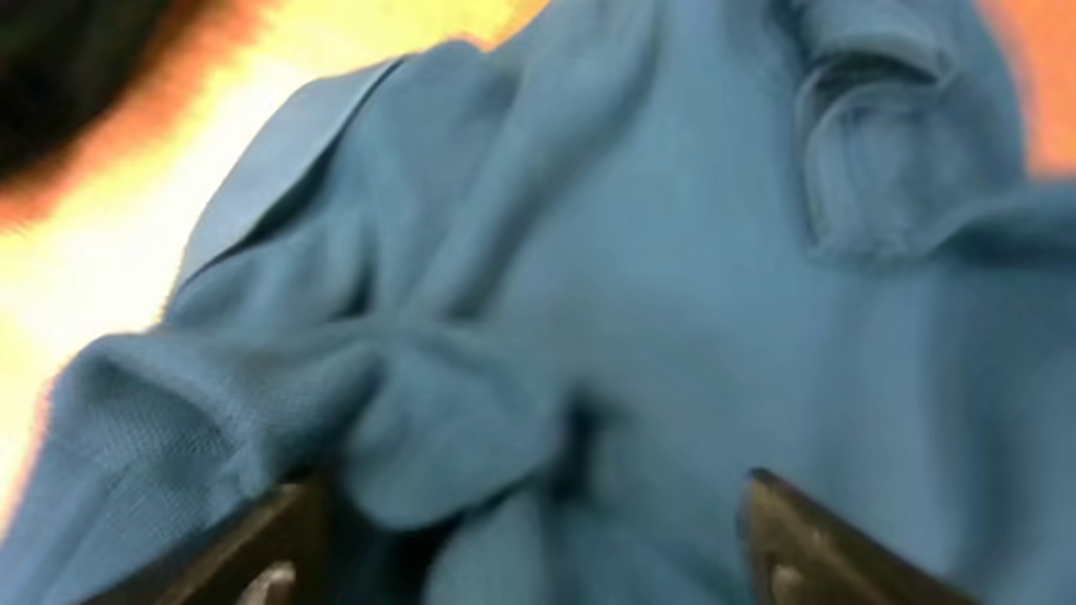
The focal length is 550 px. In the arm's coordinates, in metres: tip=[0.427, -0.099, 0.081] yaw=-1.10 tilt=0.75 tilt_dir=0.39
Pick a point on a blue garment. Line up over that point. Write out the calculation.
Blue garment: pixel (644, 254)
Spot straight below the gripper: (516, 482)
Gap right in the image ~ 0.041 m
Gap up in the image ~ 0.074 m
Image right, in the arm's axes = (cos(yaw), sin(yaw)) = (cos(-1.10), sin(-1.10)) = (0.454, -0.891)
Image up, in the arm's axes = (-sin(yaw), cos(yaw)) = (0.891, 0.454)
Move = gap right * image right + gap up * image up = 0.041 * (0.454, -0.891) + 0.074 * (0.891, 0.454) = (0.085, -0.003) m
New position = tip + move = (0.427, -0.099) + (0.085, -0.003) = (0.512, -0.102) m
Distance to move = sqrt(0.085**2 + (-0.003)**2) = 0.085 m
Lined up before the move (within 0.02 m)? 0.085 >= 0.02, so no
